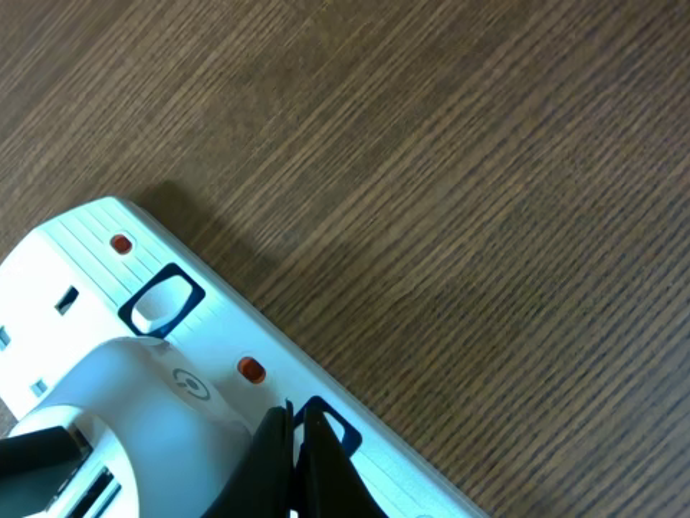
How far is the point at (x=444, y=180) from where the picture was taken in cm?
Around 13.5 cm.

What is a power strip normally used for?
Powering several electrical devices

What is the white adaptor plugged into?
The power strip

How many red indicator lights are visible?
There are two red indicator lights.

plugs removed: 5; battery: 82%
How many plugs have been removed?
5 plugs

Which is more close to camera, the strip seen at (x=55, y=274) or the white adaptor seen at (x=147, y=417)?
The white adaptor.

